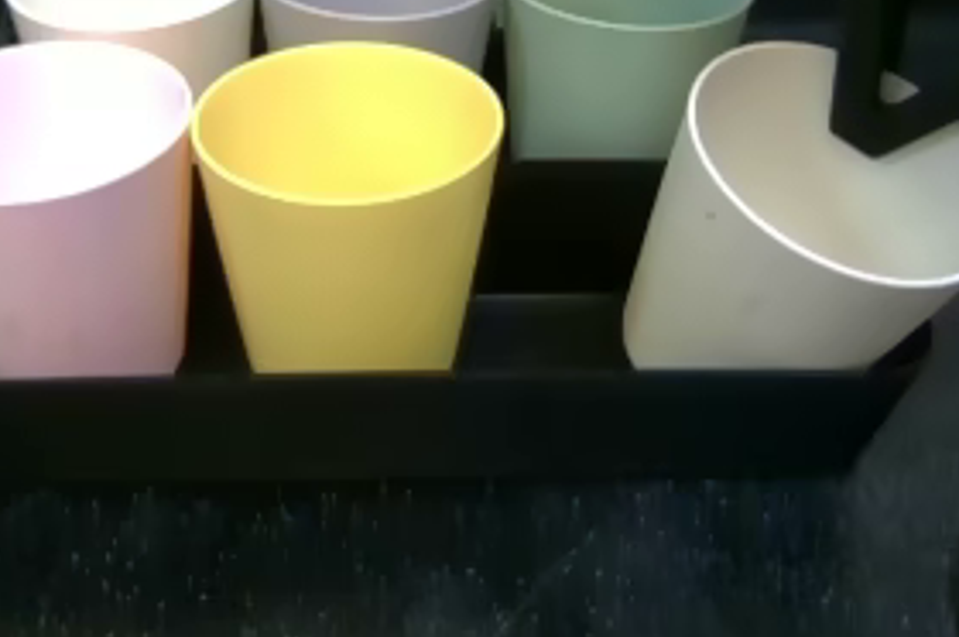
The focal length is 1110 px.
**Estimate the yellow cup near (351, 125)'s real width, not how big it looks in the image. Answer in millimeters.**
64

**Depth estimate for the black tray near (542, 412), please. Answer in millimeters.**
269

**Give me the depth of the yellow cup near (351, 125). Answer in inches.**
12.0

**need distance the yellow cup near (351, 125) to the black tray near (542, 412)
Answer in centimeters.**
9.3

